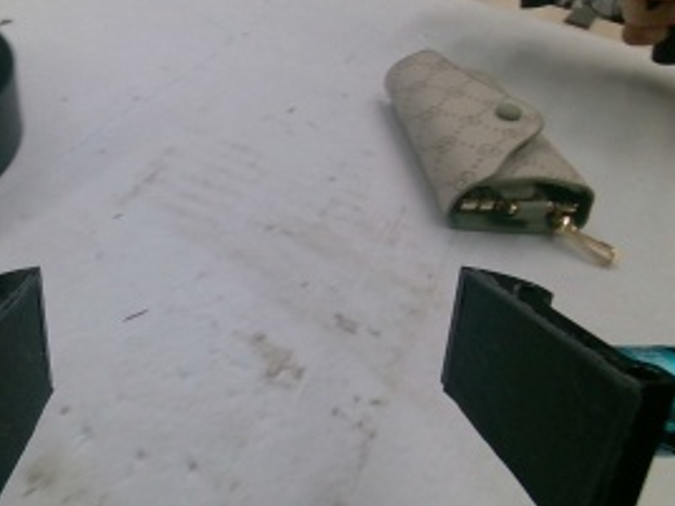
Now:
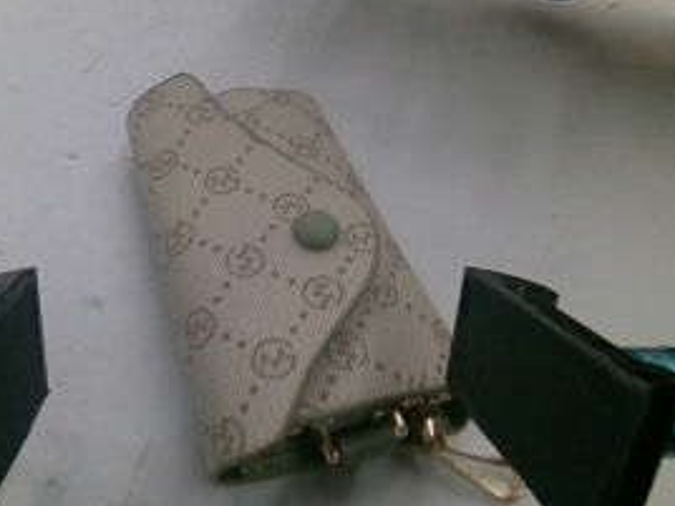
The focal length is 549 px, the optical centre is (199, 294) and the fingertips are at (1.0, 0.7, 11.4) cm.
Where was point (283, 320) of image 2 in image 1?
[493, 139]
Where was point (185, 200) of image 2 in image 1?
[433, 99]
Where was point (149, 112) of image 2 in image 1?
[406, 67]
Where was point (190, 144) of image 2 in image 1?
[434, 78]
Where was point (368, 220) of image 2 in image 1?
[536, 114]
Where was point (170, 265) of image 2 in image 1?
[424, 125]
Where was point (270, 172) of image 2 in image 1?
[481, 91]
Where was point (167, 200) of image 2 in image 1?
[421, 100]
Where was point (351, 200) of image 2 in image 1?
[526, 106]
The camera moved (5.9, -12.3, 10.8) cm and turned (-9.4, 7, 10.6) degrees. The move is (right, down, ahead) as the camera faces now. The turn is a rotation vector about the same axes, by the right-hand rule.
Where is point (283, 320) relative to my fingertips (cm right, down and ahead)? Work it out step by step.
In image 1: (493, 139)
Lens distortion: small
Corrected for the turn = (493, 139) rotated by (9.4, -7, -10.6) degrees = (387, 0)
Shift in y = 0 - 320 = -320 px
Pixels from centre = 0 - 294 = -294 px
Depth = (focal length · move down - pixels from centre · move ahead) / shift = (549 · (-12.3) - (-294) · 10.8) / (-320) = (-6752.7 - (-3175.2)) / (-320) = -3577.5 / (-320) = 11.2 cm
Right of the camera = (x - centre x) · depth / focal length = (283 - 199) · 11.2 / 549 = 1.7 cm
Down from the camera = (y - centre y) · depth / focal length = (320 - 294) · 11.2 / 549 = 0.5 cm
Offset = (right, down, depth) - fingertips = (1.7, 0.5, 11.2) - (1.0, 0.7, 11.4) = (0.7, -0.2, -0.2) cm
Would the fingertips close on that exact spot? yes
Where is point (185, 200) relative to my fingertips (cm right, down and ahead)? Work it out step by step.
In image 1: (433, 99)
Lens distortion: small
Corrected for the turn = (433, 99) rotated by (9.4, -7, -10.6) degrees = (324, -35)
Shift in y = -35 - 200 = -235 px
Pixels from centre = -35 - 294 = -329 px
Depth = (focal length · move down - pixels from centre · move ahead) / shift = (549 · (-12.3) - (-329) · 10.8) / (-235) = (-6752.7 - (-3553.2)) / (-235) = -3199.5 / (-235) = 13.6 cm
Right of the camera = (x - centre x) · depth / focal length = (185 - 199) · 13.6 / 549 = -0.3 cm
Down from the camera = (y - centre y) · depth / focal length = (200 - 294) · 13.6 / 549 = -2.3 cm
Offset = (right, down, depth) - fingertips = (-0.3, -2.3, 13.6) - (1.0, 0.7, 11.4) = (-1.3, -3.0, 2.2) cm
Would the fingertips close on that exact spot? no
